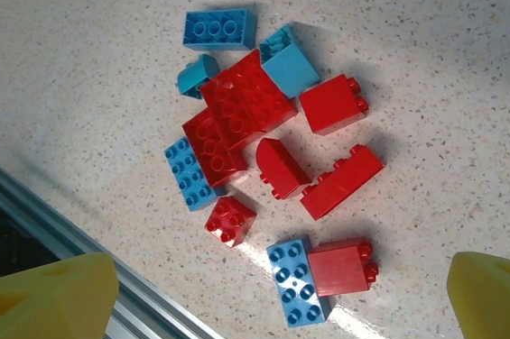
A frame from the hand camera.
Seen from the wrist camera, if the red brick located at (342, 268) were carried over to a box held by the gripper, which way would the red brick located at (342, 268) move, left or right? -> Left
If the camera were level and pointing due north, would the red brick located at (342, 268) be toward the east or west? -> East
